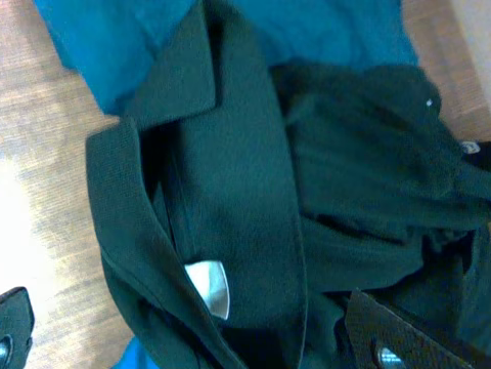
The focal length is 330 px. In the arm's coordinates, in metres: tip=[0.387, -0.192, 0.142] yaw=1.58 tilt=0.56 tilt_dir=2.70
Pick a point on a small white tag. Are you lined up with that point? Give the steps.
Small white tag: at (206, 272)
Going straight down, the gripper lands at: (169, 275)
Offset right in the image ~ 0.023 m
Offset up in the image ~ -0.004 m
Image right, in the arm's axes = (cos(yaw), sin(yaw)) = (cos(1.58), sin(1.58)) = (-0.009, 1.000)
Image up, in the arm's axes = (-sin(yaw), cos(yaw)) = (-1.000, -0.009)
Move = offset right * image right + offset up * image up = 0.023 * (-0.009, 1.000) + (-0.004) * (-1.000, -0.009) = (0.004, 0.023) m
Target = tip + move = (0.387, -0.192) + (0.004, 0.023) = (0.391, -0.169) m
Distance to move = sqrt(0.004**2 + 0.023**2) = 0.023 m
Lined up (within 0.02 m)? 0.023 >= 0.02, so no
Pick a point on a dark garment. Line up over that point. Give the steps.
Dark garment: at (289, 172)
Going straight down, the gripper lands at: (169, 275)
Offset right in the image ~ 0.058 m
Offset up in the image ~ 0.045 m
Image right, in the arm's axes = (cos(yaw), sin(yaw)) = (cos(1.58), sin(1.58)) = (-0.009, 1.000)
Image up, in the arm's axes = (-sin(yaw), cos(yaw)) = (-1.000, -0.009)
Move = offset right * image right + offset up * image up = 0.058 * (-0.009, 1.000) + 0.045 * (-1.000, -0.009) = (-0.046, 0.058) m
Target = tip + move = (0.387, -0.192) + (-0.046, 0.058) = (0.341, -0.134) m
Distance to move = sqrt((-0.046)**2 + 0.058**2) = 0.074 m
Lined up before moving (within 0.02 m)? 0.074 >= 0.02, so no
